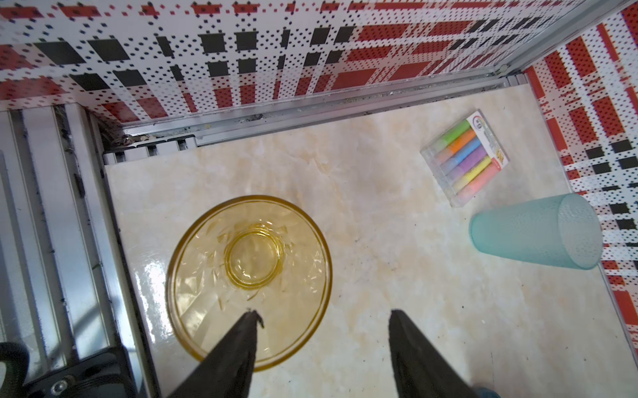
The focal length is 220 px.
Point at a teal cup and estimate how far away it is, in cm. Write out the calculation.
Pixel: (546, 231)
Edge pixels: (533, 262), (540, 199)
Apparent size = √((540 − 533)² + (262 − 199)²) = 63 px
True size ≈ 7.2 cm
Distance from the camera = focal length × true size ÷ apparent size = 220 × 7.2 ÷ 63 = 25.1 cm
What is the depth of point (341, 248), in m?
0.282
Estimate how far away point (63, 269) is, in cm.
19.8
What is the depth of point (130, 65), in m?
0.200
